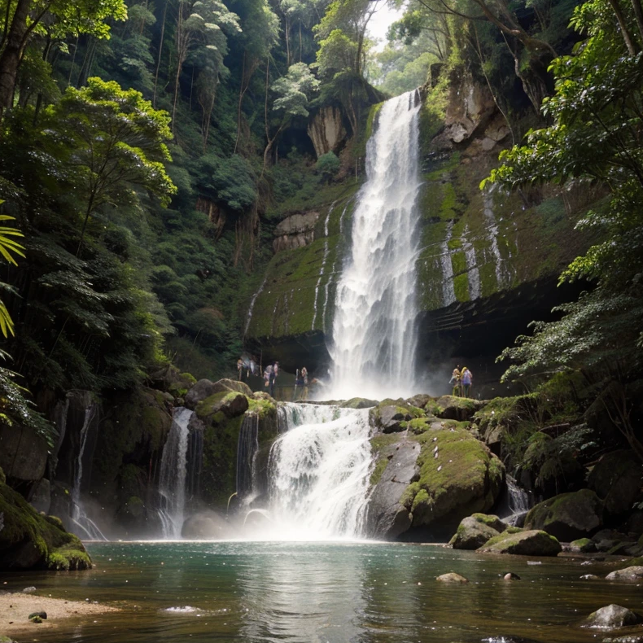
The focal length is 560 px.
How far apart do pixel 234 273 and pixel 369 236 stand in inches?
324

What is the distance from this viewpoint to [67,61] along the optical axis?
27232mm

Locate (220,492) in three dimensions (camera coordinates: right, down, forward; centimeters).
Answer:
(-298, 501, 1643)

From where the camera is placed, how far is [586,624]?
442 centimetres

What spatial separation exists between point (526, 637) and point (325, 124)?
36.0m

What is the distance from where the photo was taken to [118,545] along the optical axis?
1201 centimetres

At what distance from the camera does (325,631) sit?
13.8 ft

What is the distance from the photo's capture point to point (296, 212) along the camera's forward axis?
32.0 m

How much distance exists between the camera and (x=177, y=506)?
16.0 metres

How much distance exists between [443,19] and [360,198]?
9180 mm

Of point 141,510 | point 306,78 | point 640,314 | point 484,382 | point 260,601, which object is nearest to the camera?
point 260,601

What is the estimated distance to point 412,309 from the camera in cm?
2250

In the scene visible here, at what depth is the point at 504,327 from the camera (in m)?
21.8

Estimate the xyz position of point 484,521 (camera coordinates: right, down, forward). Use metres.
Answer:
(3.16, 3.89, 11.19)

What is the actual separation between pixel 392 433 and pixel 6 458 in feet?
30.6

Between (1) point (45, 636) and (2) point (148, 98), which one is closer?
(1) point (45, 636)

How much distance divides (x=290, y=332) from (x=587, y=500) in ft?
54.4

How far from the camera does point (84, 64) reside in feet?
88.1

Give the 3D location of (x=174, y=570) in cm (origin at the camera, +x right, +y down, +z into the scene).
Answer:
(-202, 341, 770)

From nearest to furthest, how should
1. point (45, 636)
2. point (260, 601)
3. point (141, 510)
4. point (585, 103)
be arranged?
point (45, 636), point (260, 601), point (585, 103), point (141, 510)

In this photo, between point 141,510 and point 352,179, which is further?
point 352,179

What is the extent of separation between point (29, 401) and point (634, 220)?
34.3 feet
